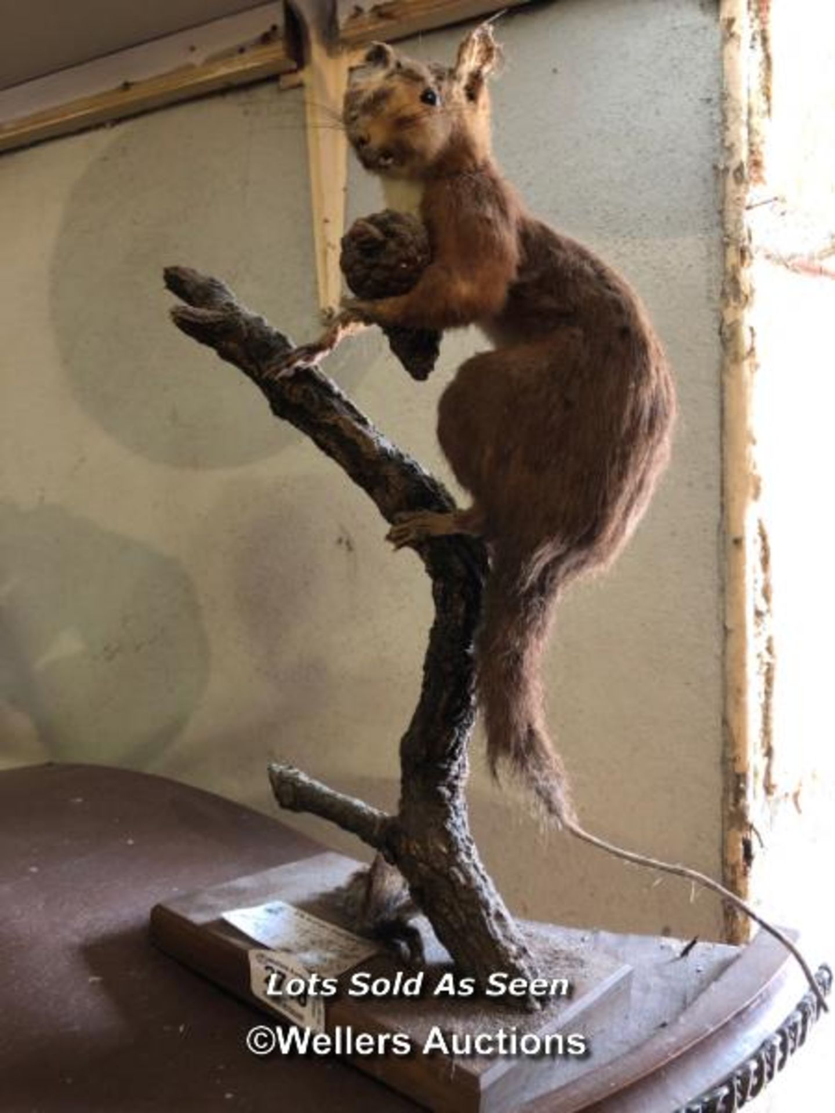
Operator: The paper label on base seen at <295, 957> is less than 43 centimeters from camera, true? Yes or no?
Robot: no
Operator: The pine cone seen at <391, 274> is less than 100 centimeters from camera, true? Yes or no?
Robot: yes
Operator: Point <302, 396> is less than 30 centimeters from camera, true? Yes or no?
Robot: no
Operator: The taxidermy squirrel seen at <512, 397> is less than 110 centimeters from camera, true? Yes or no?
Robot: yes
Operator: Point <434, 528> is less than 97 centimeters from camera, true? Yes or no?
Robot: yes
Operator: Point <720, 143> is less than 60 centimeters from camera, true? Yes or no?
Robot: no
